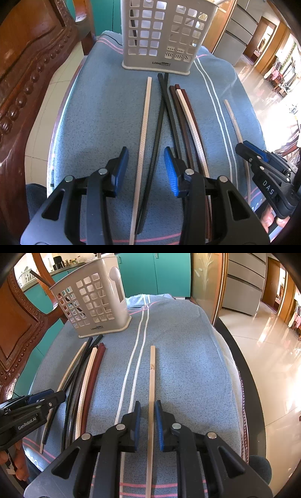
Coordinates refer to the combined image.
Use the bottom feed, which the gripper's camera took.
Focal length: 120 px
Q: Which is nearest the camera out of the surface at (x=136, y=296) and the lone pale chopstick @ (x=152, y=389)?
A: the lone pale chopstick @ (x=152, y=389)
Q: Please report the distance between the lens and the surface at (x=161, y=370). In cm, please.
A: 15.4 cm
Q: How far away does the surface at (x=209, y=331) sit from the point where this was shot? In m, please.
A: 0.172 m
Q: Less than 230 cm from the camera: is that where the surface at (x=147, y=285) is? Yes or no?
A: yes
